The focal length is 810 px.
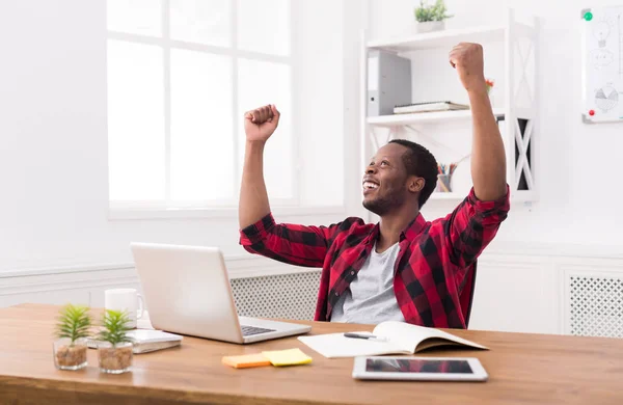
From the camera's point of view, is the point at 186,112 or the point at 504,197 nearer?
the point at 504,197

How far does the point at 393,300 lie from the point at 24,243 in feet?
5.12

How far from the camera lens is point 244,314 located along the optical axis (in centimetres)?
374

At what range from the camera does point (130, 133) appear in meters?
3.61

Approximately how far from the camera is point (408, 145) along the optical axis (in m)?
2.47

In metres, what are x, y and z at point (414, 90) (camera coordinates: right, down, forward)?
(0.54, -0.58, 4.19)

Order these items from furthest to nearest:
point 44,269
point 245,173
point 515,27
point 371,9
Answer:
1. point 371,9
2. point 515,27
3. point 44,269
4. point 245,173

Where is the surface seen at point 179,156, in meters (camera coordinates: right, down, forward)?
(-0.63, -0.22, 3.81)

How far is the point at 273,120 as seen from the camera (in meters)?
2.42

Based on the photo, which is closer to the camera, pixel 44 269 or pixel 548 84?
pixel 44 269

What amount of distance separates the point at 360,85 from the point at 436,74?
0.40 metres

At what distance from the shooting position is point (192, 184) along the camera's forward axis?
152 inches

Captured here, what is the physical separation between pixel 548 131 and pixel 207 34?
1.69 m

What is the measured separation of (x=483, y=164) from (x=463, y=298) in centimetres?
50

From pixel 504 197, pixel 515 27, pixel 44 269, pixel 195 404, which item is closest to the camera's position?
pixel 195 404

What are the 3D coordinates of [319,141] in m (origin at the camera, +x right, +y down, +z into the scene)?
(0.04, -0.32, 4.24)

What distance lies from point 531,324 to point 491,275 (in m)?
0.29

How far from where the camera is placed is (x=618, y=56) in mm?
3525

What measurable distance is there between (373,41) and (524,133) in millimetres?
882

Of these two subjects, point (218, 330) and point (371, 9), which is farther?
point (371, 9)

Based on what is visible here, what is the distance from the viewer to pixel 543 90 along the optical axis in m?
3.78

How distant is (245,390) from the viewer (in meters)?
1.34

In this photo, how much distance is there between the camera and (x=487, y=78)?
3.93 m
